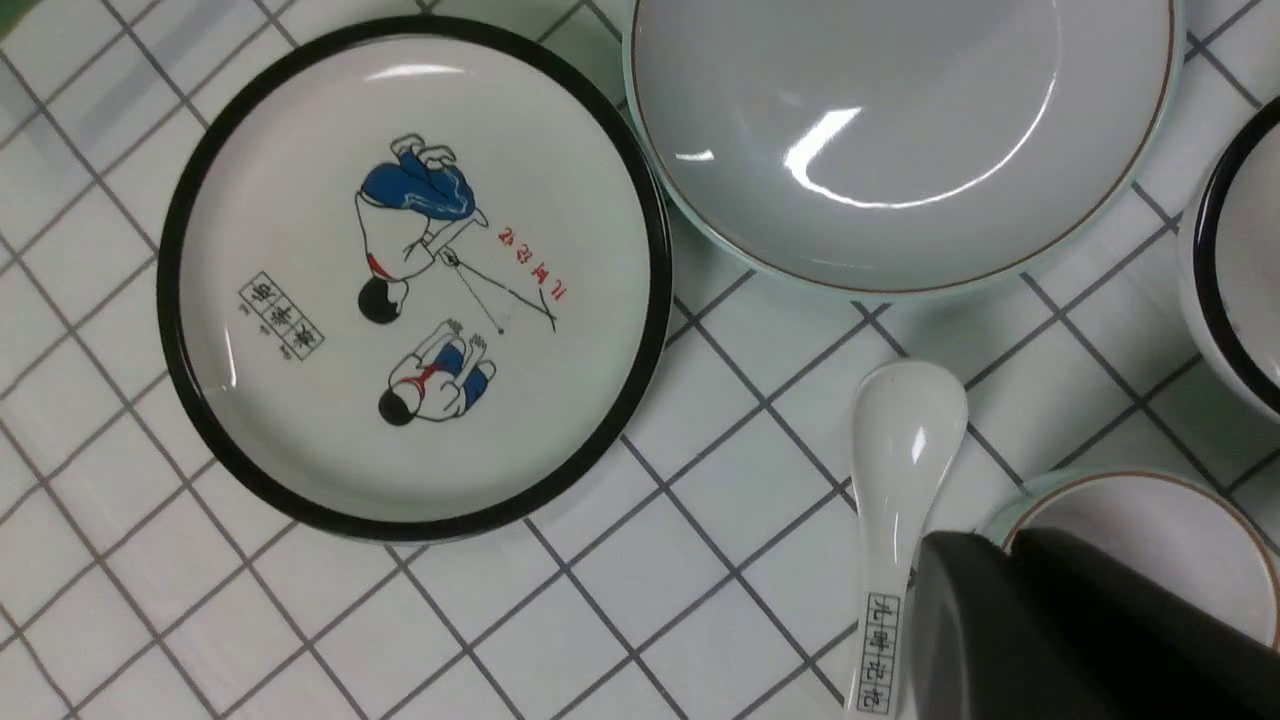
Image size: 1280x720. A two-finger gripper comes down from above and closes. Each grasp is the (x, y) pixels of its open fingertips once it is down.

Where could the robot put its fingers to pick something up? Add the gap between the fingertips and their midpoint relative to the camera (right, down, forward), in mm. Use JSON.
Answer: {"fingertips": [[816, 412], [997, 421]], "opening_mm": 58, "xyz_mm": [87, 15, 302]}

